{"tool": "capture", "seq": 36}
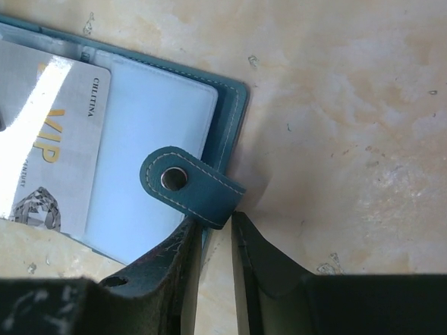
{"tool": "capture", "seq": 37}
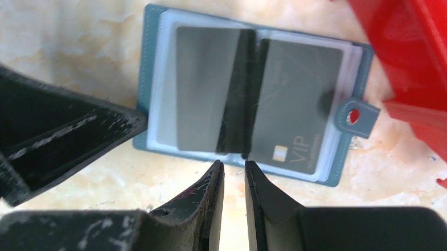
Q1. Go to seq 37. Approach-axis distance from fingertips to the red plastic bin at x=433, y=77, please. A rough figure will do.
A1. 12 millimeters.

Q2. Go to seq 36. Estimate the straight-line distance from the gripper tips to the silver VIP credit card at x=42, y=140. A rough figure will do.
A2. 91 millimeters.

